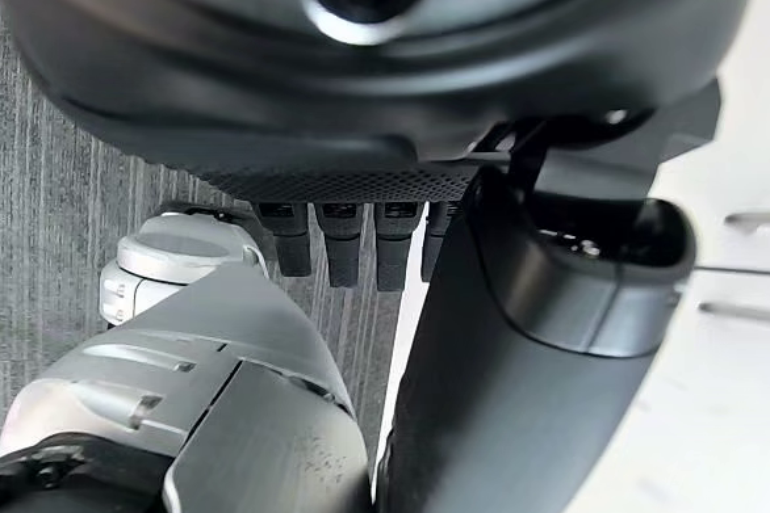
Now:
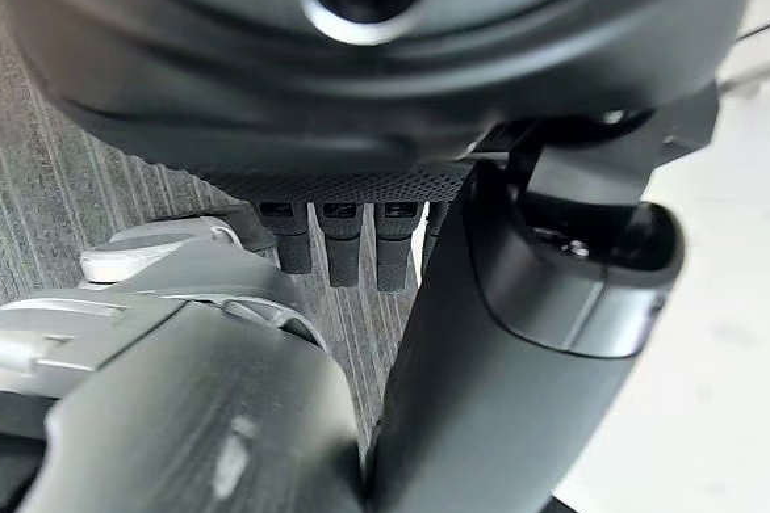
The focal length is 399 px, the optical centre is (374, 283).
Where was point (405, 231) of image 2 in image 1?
on the gripper
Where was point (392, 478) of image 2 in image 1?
on the gripper
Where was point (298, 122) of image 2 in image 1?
on the gripper
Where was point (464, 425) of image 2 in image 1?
moved
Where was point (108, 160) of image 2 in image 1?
hidden
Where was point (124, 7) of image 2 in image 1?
on the gripper
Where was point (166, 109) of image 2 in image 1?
on the gripper
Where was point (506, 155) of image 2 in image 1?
on the gripper
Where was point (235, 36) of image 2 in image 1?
on the gripper
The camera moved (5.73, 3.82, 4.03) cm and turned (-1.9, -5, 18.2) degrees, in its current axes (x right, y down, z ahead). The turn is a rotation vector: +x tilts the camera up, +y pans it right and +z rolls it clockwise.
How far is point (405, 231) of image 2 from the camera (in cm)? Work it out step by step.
Same point in image 1: it moves with the camera, so can't triangulate
Depth ≈ 14.1 cm
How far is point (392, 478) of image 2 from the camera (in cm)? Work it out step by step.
Same point in image 1: it moves with the camera, so can't triangulate
Depth ≈ 8.7 cm
